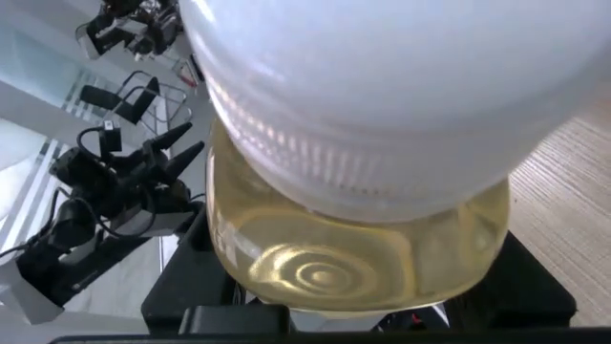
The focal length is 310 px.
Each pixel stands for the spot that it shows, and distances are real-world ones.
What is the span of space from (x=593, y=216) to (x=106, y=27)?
5.940ft

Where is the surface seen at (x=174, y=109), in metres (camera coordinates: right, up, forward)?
(-1.417, 0.655, 3.363)

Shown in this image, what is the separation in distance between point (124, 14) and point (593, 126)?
5.569 ft

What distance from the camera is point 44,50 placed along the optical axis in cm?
308.2

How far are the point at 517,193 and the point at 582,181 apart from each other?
0.058m

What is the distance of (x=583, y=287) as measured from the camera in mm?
287

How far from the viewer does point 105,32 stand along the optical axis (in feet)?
4.790

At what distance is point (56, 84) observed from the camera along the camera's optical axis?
3128 millimetres

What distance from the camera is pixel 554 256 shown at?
1.018 feet

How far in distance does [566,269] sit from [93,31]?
1850mm

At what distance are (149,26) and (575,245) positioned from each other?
1714 millimetres

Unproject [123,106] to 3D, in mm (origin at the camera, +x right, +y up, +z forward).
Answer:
(-1703, 594, 2906)

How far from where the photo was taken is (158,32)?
150.4 cm

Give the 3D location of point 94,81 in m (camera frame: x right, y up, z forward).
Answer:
(-2.170, 0.910, 3.192)

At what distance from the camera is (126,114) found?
288.8cm

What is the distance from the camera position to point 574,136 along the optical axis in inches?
13.59

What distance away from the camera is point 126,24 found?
1438mm
